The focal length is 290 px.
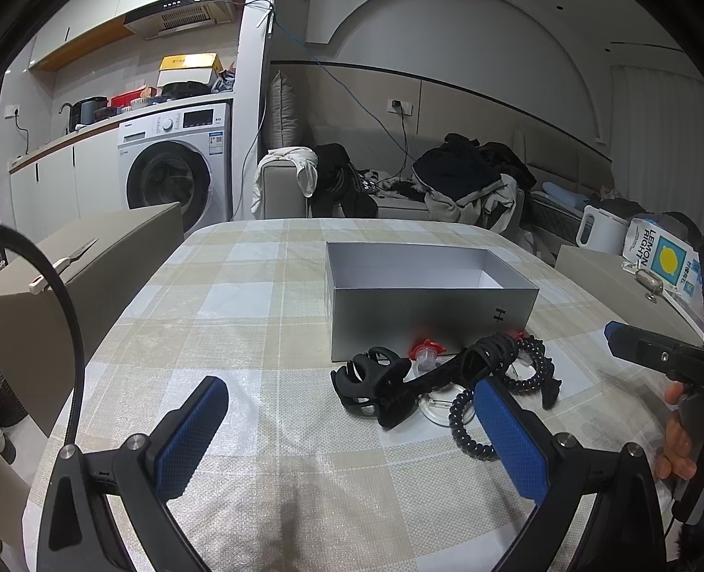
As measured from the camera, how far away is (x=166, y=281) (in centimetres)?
32.1

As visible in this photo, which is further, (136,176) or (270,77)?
(270,77)

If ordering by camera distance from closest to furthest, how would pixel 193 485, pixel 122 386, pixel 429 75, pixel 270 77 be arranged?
pixel 193 485, pixel 122 386, pixel 270 77, pixel 429 75

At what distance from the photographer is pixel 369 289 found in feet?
0.649

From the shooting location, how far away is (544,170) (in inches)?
77.12

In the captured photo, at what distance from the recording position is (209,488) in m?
0.115

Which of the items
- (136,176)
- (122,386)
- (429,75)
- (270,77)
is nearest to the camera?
(122,386)

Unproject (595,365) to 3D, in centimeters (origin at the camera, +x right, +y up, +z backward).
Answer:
(26.3, -8.2, -22.2)

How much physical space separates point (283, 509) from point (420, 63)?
7.536 ft

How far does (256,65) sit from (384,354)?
4.706 ft

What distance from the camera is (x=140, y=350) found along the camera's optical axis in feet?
0.670

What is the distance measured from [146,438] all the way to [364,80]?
208.5 centimetres

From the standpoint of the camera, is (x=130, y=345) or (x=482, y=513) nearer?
(x=482, y=513)

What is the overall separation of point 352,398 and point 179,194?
1.439 metres

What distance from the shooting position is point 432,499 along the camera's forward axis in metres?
0.122

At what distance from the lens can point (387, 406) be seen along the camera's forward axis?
0.163 metres

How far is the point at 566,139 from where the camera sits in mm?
1926

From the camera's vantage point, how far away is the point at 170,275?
335 millimetres

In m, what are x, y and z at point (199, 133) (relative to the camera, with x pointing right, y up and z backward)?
(-0.699, 0.708, -1.065)

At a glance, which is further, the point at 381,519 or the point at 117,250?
the point at 117,250

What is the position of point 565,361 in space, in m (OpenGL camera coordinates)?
(0.219, -0.075, -0.229)

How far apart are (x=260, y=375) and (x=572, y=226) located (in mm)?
2152

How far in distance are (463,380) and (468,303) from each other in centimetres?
6.0
